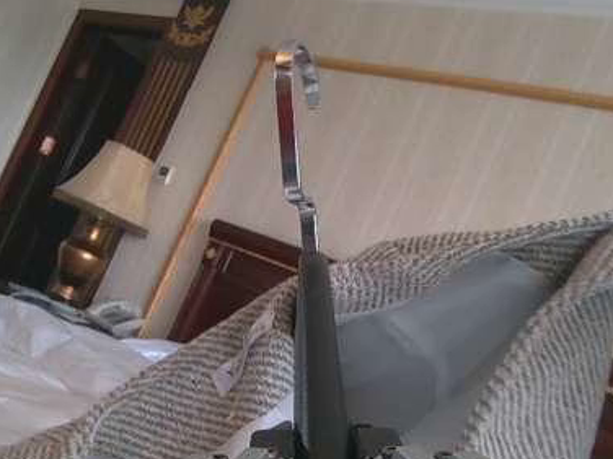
**What's the length of the vector from the surface at (x=398, y=139) to the surface at (x=419, y=205) in m? Digits only.**
0.30

**How far off is the surface at (x=574, y=116) from whoever took this picture in m? Digits only.**
2.18

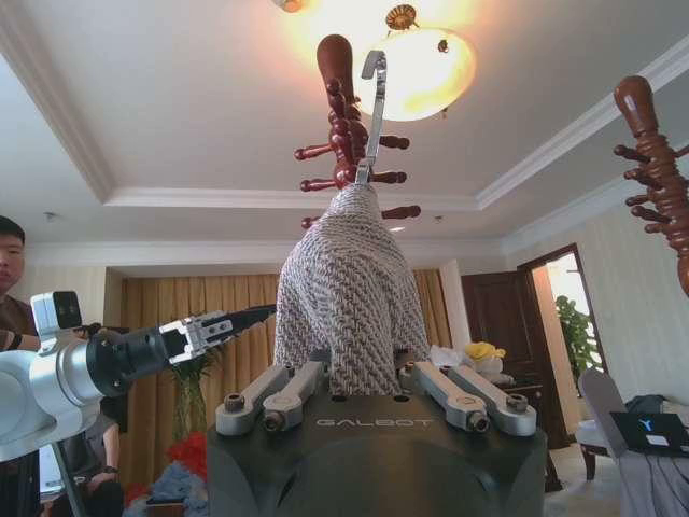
**What's the length of the vector from the surface at (x=606, y=322) to the surface at (x=92, y=130) in m? Digits only.**
4.65

**How far off is the surface at (x=606, y=322) from whoever took this picture in m? Digits only.**
4.10

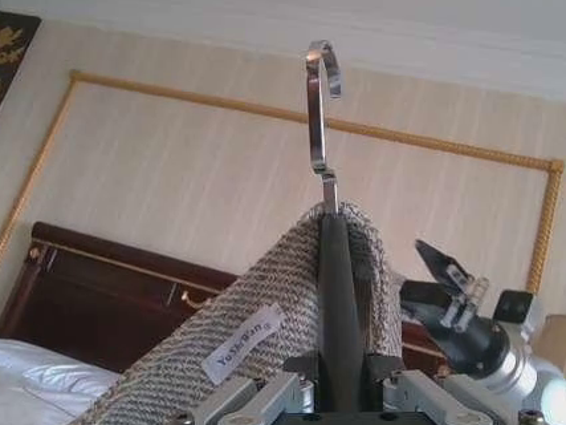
**What's the length of the vector from the surface at (x=351, y=179) to the surface at (x=483, y=64) in m? Digits only.**
0.79

**How far off is the surface at (x=538, y=44) from whoever took this picture in m? Digits only.**
2.29

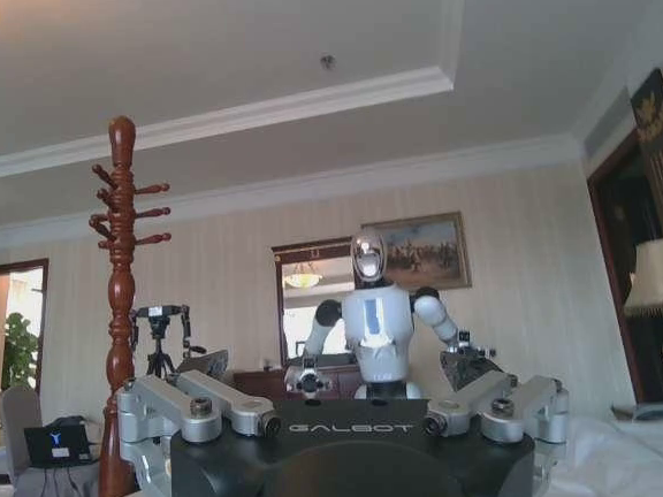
**What's the length of the vector from the surface at (x=595, y=189) to the surface at (x=183, y=73) in m? Digits only.**
2.98

**How far off is the surface at (x=299, y=316) from whoever took this picture in m? Digits only.**
3.67

